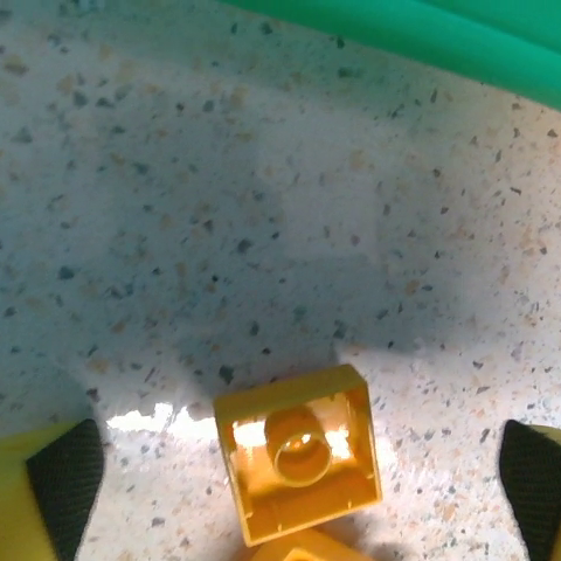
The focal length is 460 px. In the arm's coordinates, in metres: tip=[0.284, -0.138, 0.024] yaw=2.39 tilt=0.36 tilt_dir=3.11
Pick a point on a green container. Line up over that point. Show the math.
Green container: at (528, 53)
Where the gripper would land: (298, 441)
Error right in the image ~ 0.029 m
Error up in the image ~ 0.072 m
Image right, in the arm's axes = (cos(yaw), sin(yaw)) = (cos(2.39), sin(2.39)) = (-0.731, 0.683)
Image up, in the arm's axes = (-sin(yaw), cos(yaw)) = (-0.683, -0.731)
Move = error right * image right + error up * image up = 0.029 * (-0.731, 0.683) + 0.072 * (-0.683, -0.731) = (-0.070, -0.033) m
Goal = tip + move = (0.284, -0.138) + (-0.070, -0.033) = (0.214, -0.171) m
Distance to move = sqrt((-0.070)**2 + (-0.033)**2) = 0.077 m
Lined up already (within 0.02 m)? 0.077 >= 0.02, so no
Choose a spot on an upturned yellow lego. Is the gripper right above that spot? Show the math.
Upturned yellow lego: at (297, 468)
Where the gripper would land: (298, 441)
Error right in the image ~ 0.001 m
Error up in the image ~ -0.007 m
Image right, in the arm's axes = (cos(yaw), sin(yaw)) = (cos(2.39), sin(2.39)) = (-0.731, 0.683)
Image up, in the arm's axes = (-sin(yaw), cos(yaw)) = (-0.683, -0.731)
Move = error right * image right + error up * image up = 0.001 * (-0.731, 0.683) + (-0.007) * (-0.683, -0.731) = (0.004, 0.006) m
Goal = tip + move = (0.284, -0.138) + (0.004, 0.006) = (0.288, -0.132) m
Distance to move = sqrt(0.004**2 + 0.006**2) = 0.007 m
Lined up (within 0.02 m)? 0.007 < 0.02, so yes
